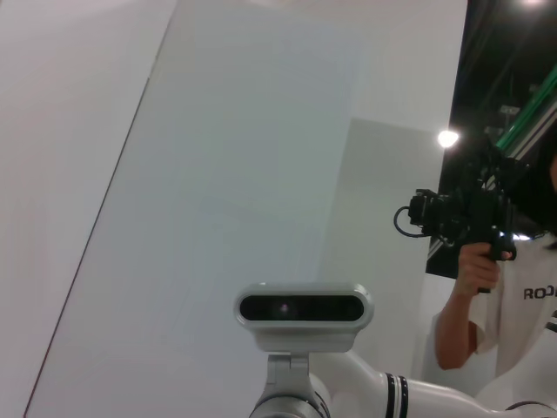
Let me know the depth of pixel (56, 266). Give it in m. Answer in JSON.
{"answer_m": 0.800}

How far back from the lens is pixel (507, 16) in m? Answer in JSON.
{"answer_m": 4.176}

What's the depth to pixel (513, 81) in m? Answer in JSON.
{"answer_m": 5.045}

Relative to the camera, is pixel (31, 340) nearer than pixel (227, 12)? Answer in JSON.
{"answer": true}

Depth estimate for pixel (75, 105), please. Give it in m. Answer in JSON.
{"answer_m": 0.762}

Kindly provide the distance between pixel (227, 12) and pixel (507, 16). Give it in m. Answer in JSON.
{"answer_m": 3.826}

